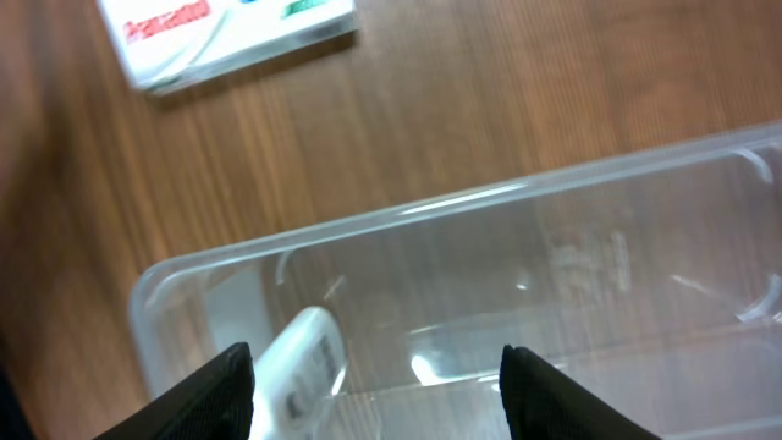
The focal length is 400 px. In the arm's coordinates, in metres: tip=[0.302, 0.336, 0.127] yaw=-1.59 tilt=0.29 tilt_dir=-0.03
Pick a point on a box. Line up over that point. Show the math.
Box: pixel (186, 40)
Where the gripper would land: (387, 246)
Error right in the picture ≈ -0.102 m
Error up in the picture ≈ 0.109 m
Picture right, in the arm's axes = (cos(yaw), sin(yaw)) = (cos(-1.59), sin(-1.59)) = (-0.019, -1.000)
Picture up, in the arm's axes = (-sin(yaw), cos(yaw)) = (1.000, -0.019)
Move = error right × picture right + error up × picture up = -0.102 × (-0.019, -1.000) + 0.109 × (1.000, -0.019) = (0.111, 0.100) m
Goal = tip + move = (0.302, 0.336) + (0.111, 0.100) = (0.413, 0.436) m
Length of the move = √(0.111² + 0.100²) = 0.149 m
Lined up before moving (within 0.02 m)? 0.149 ≥ 0.02, so no
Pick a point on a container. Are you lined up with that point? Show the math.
Container: pixel (601, 263)
Where the gripper would land: (387, 246)
Error right in the picture ≈ 0.124 m
Error up in the picture ≈ -0.010 m
Picture right, in the arm's axes = (cos(yaw), sin(yaw)) = (cos(-1.59), sin(-1.59)) = (-0.019, -1.000)
Picture up, in the arm's axes = (-sin(yaw), cos(yaw)) = (1.000, -0.019)
Move = error right × picture right + error up × picture up = 0.124 × (-0.019, -1.000) + (-0.010) × (1.000, -0.019) = (-0.012, -0.124) m
Goal = tip + move = (0.302, 0.336) + (-0.012, -0.124) = (0.290, 0.212) m
Length of the move = √((-0.012)² + (-0.124)²) = 0.125 m
Lined up (within 0.02 m)? 0.125 ≥ 0.02, so no
